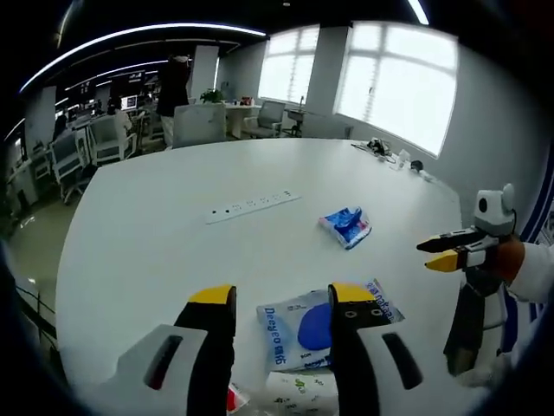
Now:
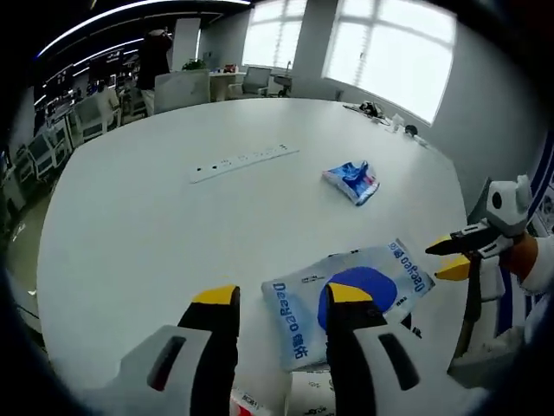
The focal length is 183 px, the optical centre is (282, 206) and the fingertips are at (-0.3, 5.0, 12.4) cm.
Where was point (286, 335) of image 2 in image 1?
[270, 346]
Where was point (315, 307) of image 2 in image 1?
[296, 328]
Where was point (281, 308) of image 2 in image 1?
[269, 325]
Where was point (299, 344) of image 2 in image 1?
[280, 353]
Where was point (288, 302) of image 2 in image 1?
[275, 322]
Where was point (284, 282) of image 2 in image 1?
[274, 307]
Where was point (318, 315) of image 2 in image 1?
[298, 334]
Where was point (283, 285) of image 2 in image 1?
[273, 310]
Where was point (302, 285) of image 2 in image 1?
[288, 311]
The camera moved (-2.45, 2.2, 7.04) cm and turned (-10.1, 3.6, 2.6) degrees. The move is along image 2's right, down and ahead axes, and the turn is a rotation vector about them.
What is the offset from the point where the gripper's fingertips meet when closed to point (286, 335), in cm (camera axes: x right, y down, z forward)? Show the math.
Match in image 1: (270, 346)
Lens distortion: too large to triangulate
Estimated depth ≈ 14.5 cm
Right of the camera ≈ 0.3 cm
Down from the camera ≈ 12.5 cm
From the fingertips = (right, down, depth) - fingertips = (0.3, 12.5, 14.5) - (-0.3, 5.0, 12.4) = (0.6, 7.5, 2.1) cm
Would closing now pinch that exact spot? no
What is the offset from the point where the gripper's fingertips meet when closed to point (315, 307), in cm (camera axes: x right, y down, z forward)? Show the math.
Match in image 1: (296, 328)
Lens distortion: significant, but it mostly cancels in the depth
Corrected for the turn = (296, 328) rotated by (10.1, -3.6, -2.6) degrees = (288, 285)
Parallax in x = 288 - 315 = -27 px
Pixels from centre = 288 - 282 = 6 px
Depth = (focal length * move right - pixels from centre * move ahead) / parallax = (183 * (-2.45) - 6 * 7.04) / (-27) = (-448.35 - 42.24) / (-27) = -490.59 / (-27) = 18.2 cm
Right of the camera ≈ 3.7 cm
Down from the camera ≈ 11.4 cm
From the fingertips = (right, down, depth) - fingertips = (3.7, 11.4, 18.2) - (-0.3, 5.0, 12.4) = (4.0, 6.4, 5.8) cm
Would closing now pinch that exact spot? no
